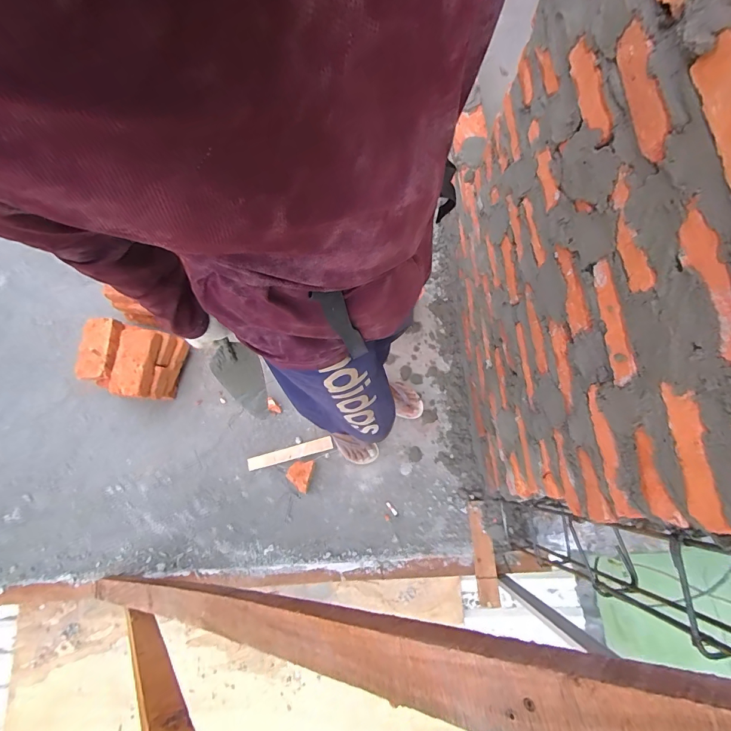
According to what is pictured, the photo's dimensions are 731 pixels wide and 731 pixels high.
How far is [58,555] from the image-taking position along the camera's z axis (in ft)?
3.817

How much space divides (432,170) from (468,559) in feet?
3.747

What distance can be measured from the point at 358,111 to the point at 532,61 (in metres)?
0.708

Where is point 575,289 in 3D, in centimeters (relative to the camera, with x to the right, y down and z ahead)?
(33.2, -12.1, 59.7)

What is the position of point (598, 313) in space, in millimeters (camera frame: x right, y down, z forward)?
(337, -76, 546)

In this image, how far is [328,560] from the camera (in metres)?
1.149

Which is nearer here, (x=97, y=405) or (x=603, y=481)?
(x=603, y=481)

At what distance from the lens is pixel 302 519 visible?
117.5cm

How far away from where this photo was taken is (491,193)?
93.4 centimetres

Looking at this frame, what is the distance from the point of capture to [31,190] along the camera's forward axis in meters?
0.183

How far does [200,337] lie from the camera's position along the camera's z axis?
0.624m

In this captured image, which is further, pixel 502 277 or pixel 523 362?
pixel 502 277

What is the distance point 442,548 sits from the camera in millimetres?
1145

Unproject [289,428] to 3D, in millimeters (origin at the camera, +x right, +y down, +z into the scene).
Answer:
(-252, 211, 1259)

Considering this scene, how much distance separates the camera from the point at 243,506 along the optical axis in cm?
119.3

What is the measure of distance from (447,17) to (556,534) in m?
1.181

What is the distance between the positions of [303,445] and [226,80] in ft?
3.749

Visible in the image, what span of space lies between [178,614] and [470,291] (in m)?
1.082

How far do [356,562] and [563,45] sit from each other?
127.3 cm

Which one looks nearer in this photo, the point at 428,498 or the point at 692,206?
the point at 692,206

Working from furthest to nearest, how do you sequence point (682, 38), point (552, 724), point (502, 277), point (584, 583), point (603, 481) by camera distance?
point (584, 583) > point (502, 277) > point (603, 481) > point (682, 38) > point (552, 724)

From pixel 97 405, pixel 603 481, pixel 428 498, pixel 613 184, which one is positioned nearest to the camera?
pixel 613 184

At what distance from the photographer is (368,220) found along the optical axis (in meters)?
0.288
